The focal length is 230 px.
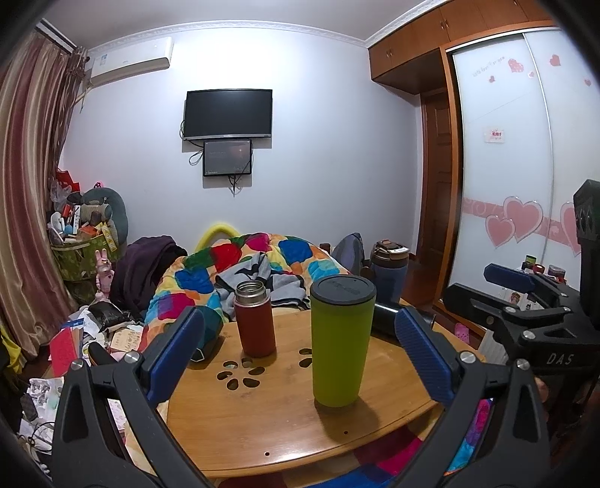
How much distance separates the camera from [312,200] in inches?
83.65

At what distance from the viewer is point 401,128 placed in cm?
221.3

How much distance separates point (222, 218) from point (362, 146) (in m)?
1.52

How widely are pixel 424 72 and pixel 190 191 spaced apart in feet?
8.05

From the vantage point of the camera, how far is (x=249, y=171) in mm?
1832

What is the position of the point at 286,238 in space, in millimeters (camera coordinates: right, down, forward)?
(-71, -23, 1207)

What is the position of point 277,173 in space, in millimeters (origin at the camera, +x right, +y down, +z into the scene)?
(-198, -609, 1961)

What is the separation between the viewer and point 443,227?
2.17 m

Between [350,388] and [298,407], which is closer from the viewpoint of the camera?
[350,388]

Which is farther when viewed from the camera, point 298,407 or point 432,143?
point 432,143

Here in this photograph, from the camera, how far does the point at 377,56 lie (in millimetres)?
1745

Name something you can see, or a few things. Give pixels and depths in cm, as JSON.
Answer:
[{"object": "green cup", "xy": [339, 339], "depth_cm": 20.5}, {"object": "red flask", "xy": [255, 319], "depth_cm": 33.7}, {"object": "flower-shaped cut-outs", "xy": [240, 373], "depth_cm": 32.0}, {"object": "round wooden table", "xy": [262, 424], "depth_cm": 22.6}]

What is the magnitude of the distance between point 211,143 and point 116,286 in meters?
1.36

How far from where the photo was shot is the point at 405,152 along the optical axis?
230.3cm

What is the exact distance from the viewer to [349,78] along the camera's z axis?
188.8cm

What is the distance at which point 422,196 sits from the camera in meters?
2.43

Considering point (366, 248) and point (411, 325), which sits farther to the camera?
point (366, 248)

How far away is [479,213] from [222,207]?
1.99 meters
